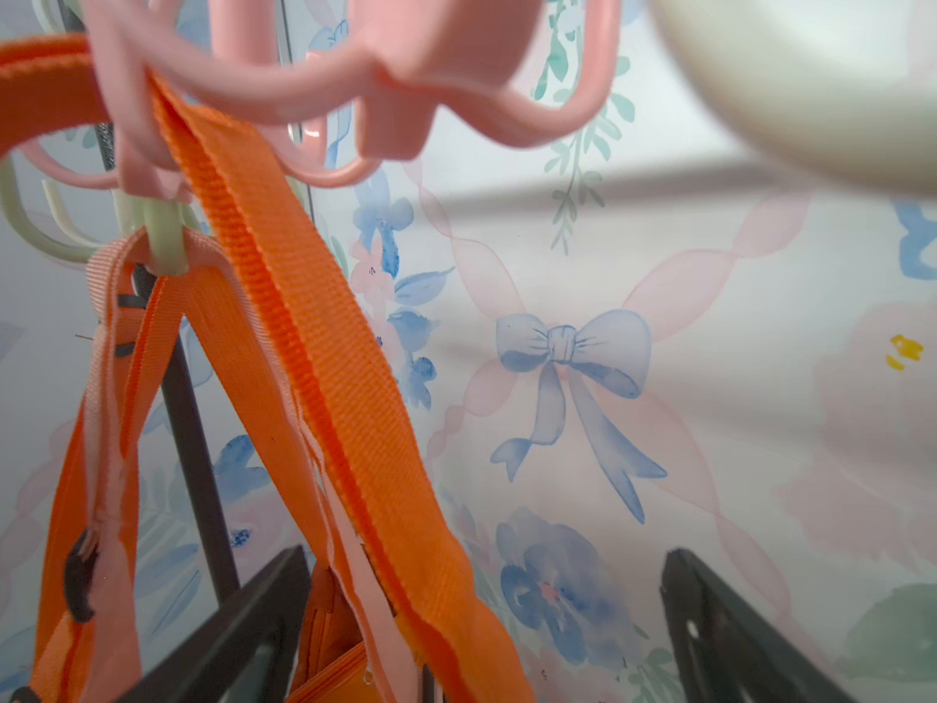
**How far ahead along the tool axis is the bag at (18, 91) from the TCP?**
0.6 inches.

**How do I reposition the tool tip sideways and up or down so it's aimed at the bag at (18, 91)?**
Left 3.2 inches, then up 3.7 inches.

